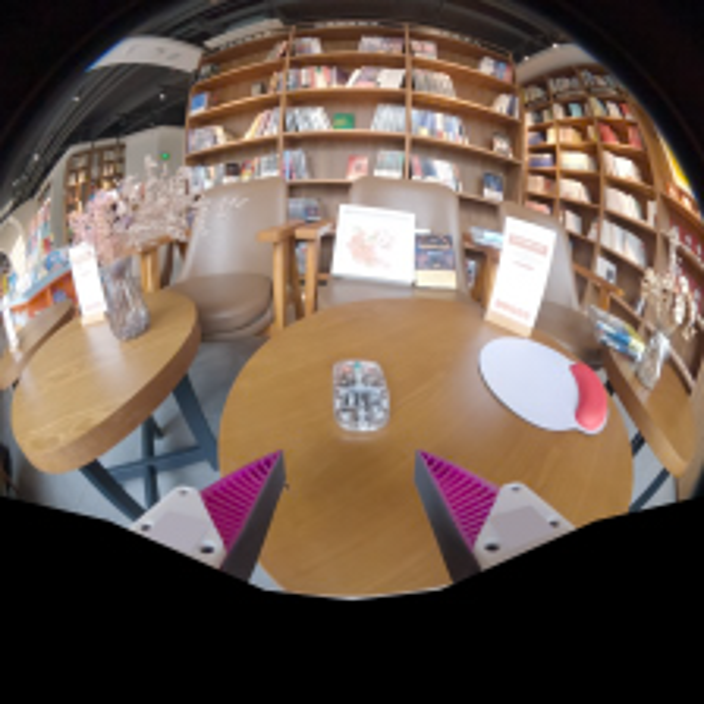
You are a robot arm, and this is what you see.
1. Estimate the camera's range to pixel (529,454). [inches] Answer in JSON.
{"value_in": 9.6}
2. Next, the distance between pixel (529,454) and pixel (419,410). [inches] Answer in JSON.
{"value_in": 5.7}
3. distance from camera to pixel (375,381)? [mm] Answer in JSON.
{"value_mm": 313}
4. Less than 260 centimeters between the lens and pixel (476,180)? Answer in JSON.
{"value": true}
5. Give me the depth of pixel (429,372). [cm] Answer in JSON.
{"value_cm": 36.9}
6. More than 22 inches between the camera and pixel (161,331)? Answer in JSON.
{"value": false}
